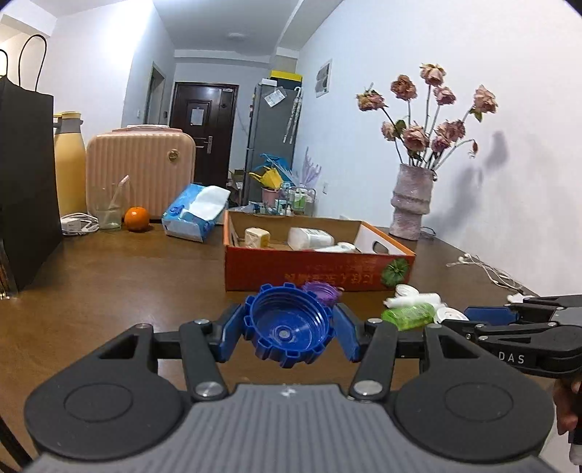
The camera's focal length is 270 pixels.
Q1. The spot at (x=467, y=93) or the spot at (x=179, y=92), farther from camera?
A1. the spot at (x=179, y=92)

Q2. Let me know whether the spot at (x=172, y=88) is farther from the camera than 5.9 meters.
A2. no

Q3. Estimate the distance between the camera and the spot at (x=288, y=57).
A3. 3.29 meters

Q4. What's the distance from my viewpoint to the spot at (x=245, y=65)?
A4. 4.13 meters

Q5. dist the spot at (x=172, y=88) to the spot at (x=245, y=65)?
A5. 1.38 meters

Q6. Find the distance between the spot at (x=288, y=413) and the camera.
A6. 0.05 meters

